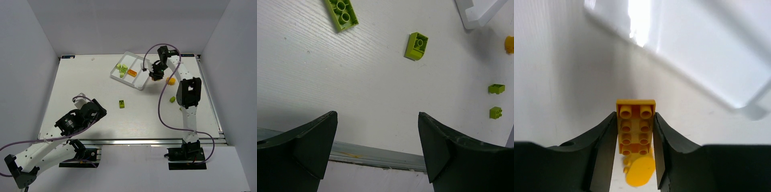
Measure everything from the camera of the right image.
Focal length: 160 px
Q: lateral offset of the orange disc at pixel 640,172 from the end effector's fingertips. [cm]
0.4 right
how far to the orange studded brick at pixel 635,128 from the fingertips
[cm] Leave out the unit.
1.4
